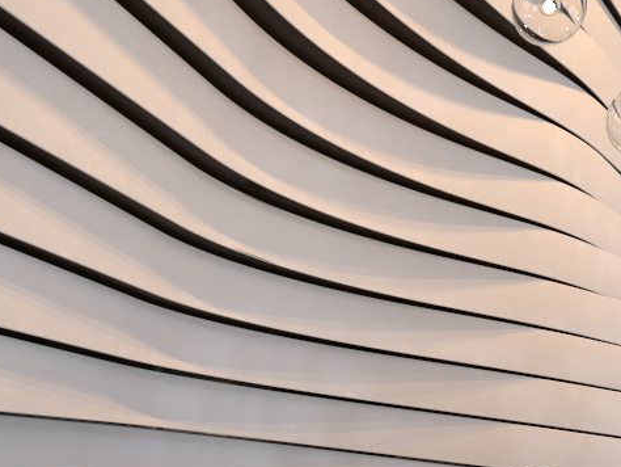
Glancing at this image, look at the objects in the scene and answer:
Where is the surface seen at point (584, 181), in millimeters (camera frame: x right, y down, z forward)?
(1039, -190, 4490)

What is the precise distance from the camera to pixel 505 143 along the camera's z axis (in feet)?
13.5

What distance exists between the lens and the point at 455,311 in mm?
4220

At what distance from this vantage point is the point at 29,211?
8.10ft

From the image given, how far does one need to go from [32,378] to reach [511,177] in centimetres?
206

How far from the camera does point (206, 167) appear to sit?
3.25 meters

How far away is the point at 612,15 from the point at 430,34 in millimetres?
1368

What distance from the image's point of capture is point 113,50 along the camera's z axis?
8.44 ft

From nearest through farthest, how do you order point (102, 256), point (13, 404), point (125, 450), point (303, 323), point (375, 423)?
1. point (13, 404)
2. point (102, 256)
3. point (125, 450)
4. point (303, 323)
5. point (375, 423)

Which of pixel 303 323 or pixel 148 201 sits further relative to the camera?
pixel 303 323

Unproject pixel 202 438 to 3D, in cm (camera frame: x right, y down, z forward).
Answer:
(-37, 68, 384)

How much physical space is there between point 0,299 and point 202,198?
888 mm

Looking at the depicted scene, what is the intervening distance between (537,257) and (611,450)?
0.82 metres

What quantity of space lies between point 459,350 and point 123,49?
6.42ft

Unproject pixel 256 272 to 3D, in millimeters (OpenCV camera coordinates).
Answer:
(-170, 121, 3666)

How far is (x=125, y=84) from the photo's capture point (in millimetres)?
2627

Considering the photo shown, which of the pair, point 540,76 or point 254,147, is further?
point 540,76

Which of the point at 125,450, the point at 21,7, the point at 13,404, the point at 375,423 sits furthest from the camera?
the point at 375,423

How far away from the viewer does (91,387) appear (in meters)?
3.11

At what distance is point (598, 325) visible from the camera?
176 inches

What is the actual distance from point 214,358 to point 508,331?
1188 millimetres

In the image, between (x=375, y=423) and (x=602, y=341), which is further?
(x=602, y=341)

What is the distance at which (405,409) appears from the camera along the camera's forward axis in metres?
4.12
